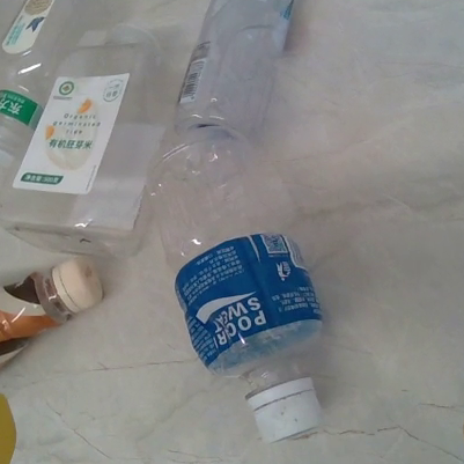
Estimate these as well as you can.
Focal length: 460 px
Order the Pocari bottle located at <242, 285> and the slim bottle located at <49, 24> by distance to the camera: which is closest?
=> The Pocari bottle
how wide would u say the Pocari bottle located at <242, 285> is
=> 6.3 cm
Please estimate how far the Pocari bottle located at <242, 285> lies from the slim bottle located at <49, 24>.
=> 26.1 cm
